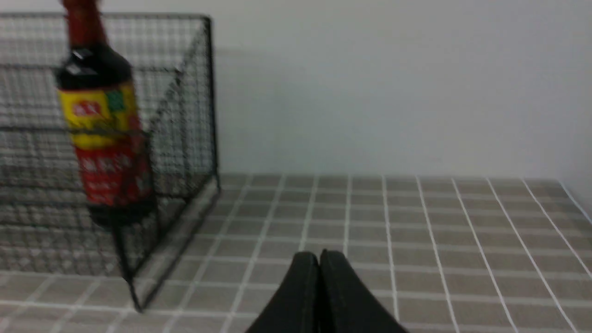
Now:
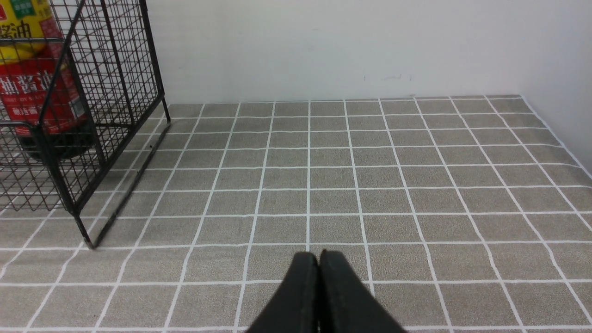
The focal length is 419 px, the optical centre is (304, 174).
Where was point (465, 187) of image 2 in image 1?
[500, 273]
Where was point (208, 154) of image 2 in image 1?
[252, 224]
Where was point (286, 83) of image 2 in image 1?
[327, 159]
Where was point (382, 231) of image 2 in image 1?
[414, 314]
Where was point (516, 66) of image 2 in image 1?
[554, 152]
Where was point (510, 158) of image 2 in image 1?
[547, 246]
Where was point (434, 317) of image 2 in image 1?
out of view
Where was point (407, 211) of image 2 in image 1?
[440, 294]
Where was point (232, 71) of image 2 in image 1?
[278, 147]
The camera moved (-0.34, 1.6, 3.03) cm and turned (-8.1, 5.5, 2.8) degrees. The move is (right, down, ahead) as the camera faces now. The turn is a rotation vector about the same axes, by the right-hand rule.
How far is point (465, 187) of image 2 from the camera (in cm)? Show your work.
Match in image 1: (500, 273)
Lens distortion: small
With the camera's turn undone = (500, 273) rotated by (8.1, -5.5, -2.8) degrees = (452, 201)
Shift in y = 201 - 187 = 14 px
Pixels from centre = 201 - 174 = 27 px
Depth = (focal length × move down - pixels from centre × move ahead) / shift = (419 × 1.6 - 27 × 3.03) / 14 = (670.4 - 81.81) / 14 = 588.59 / 14 = 42.0 cm
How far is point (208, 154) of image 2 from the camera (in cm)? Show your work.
Match in image 1: (252, 224)
Lens distortion: small
With the camera's turn undone = (252, 224) rotated by (8.1, -5.5, -2.8) degrees = (212, 168)
Shift in y = 168 - 154 = 14 px
Pixels from centre = 168 - 174 = -6 px
Depth = (focal length × move down - pixels from centre × move ahead) / shift = (419 × 1.6 - (-6) × 3.03) / 14 = (670.4 - (-18.18)) / 14 = 688.58 / 14 = 49.2 cm
